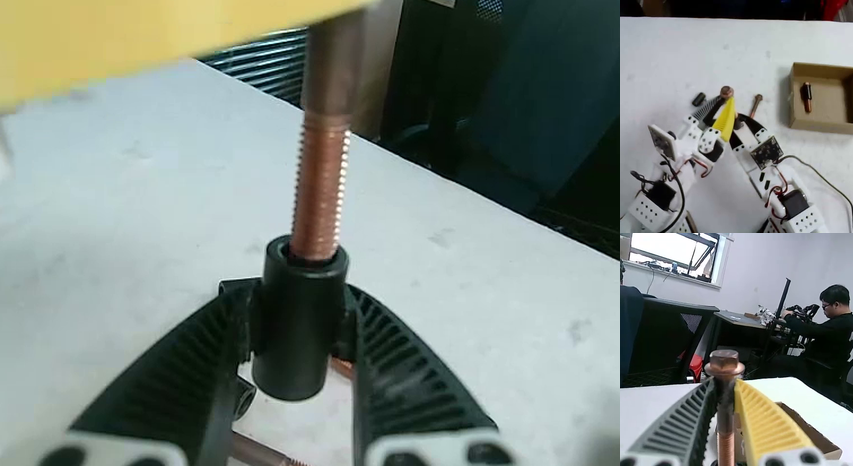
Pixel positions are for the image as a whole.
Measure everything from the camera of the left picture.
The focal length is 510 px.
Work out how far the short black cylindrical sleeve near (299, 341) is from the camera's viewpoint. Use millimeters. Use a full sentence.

Looking through the camera, the short black cylindrical sleeve near (299, 341) is about 121 mm away.

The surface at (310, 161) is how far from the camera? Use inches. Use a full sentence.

Relative to the camera, the surface at (310, 161) sits at a depth of 4.2 in.

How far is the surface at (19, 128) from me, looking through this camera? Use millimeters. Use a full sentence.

In camera coordinates, the surface at (19, 128) has a depth of 407 mm.

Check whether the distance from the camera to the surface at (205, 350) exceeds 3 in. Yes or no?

yes

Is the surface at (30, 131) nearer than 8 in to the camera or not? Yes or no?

no

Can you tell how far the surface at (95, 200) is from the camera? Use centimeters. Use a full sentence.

The range from the camera to the surface at (95, 200) is 35.0 cm.

